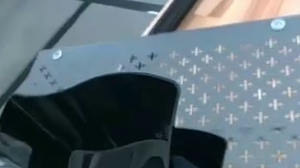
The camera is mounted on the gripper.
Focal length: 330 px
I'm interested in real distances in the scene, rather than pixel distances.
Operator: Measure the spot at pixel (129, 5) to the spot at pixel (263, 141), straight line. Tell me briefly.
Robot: roughly 1996 mm
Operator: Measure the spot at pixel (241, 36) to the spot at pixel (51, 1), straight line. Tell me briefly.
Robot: roughly 2418 mm
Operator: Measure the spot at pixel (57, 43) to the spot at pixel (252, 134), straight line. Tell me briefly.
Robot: roughly 2029 mm
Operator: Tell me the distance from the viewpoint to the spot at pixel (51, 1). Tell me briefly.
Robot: The spot at pixel (51, 1) sits about 2446 mm away.
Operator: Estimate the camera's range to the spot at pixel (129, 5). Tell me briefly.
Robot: Its depth is about 2095 mm.
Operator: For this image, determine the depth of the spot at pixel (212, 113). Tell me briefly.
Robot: I'd say 196 mm.
